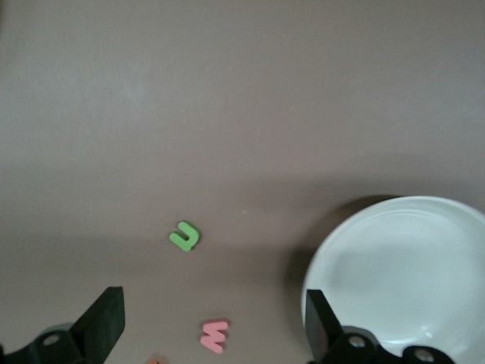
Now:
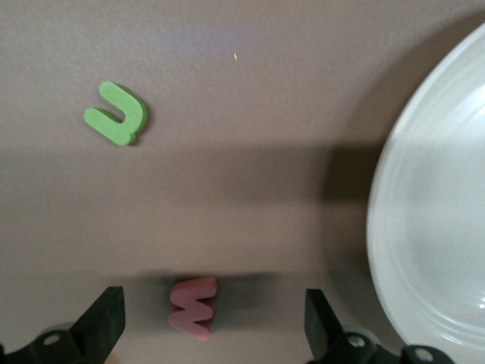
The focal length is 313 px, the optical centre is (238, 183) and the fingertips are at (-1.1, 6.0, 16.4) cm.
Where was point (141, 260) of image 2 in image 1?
[189, 307]
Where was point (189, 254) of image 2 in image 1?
[214, 305]
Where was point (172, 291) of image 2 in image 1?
[204, 324]
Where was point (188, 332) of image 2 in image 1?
[211, 348]
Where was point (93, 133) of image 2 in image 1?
[173, 245]
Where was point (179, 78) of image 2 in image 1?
[216, 220]
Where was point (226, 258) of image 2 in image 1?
[234, 308]
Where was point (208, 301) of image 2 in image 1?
[223, 332]
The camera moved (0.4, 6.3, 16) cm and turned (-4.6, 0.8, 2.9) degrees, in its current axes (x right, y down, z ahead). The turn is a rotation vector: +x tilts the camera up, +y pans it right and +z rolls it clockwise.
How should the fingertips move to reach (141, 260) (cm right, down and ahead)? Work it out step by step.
In image 1: (189, 307)
Lens distortion: small
Corrected for the turn = (189, 307) rotated by (4.6, -0.8, -2.9) degrees = (192, 281)
Parallax in x = 192 - 141 = 51 px
Pixels from centre = 192 - 238 = -46 px
Depth = (focal length * move right - pixels from centre * move ahead) / parallax = (313 * 0.4 - (-46) * 16) / 51 = (125.2 - (-736)) / 51 = 861.2 / 51 = 16.9 cm
Right of the camera = (x - centre x) * depth / focal length = (141 - 238) * 16.9 / 313 = -5.2 cm
Down from the camera = (y - centre y) * depth / focal length = (260 - 183) * 16.9 / 313 = 4.2 cm
Offset = (right, down, depth) - fingertips = (-5.2, 4.2, 16.9) - (-1.1, 6.0, 16.4) = (-4.1, -1.8, 0.5) cm
Is that point where the fingertips would close? maybe
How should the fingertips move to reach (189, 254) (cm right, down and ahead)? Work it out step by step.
In image 1: (214, 305)
Lens distortion: small
Corrected for the turn = (214, 305) rotated by (4.6, -0.8, -2.9) degrees = (216, 278)
Parallax in x = 216 - 189 = 27 px
Pixels from centre = 216 - 238 = -22 px
Depth = (focal length * move right - pixels from centre * move ahead) / parallax = (313 * 0.4 - (-22) * 16) / 27 = (125.2 - (-352)) / 27 = 477.2 / 27 = 17.7 cm
Right of the camera = (x - centre x) * depth / focal length = (189 - 238) * 17.7 / 313 = -2.8 cm
Down from the camera = (y - centre y) * depth / focal length = (254 - 183) * 17.7 / 313 = 4.0 cm
Offset = (right, down, depth) - fingertips = (-2.8, 4.0, 17.7) - (-1.1, 6.0, 16.4) = (-1.7, -2.0, 1.3) cm
Is that point where the fingertips would close? no
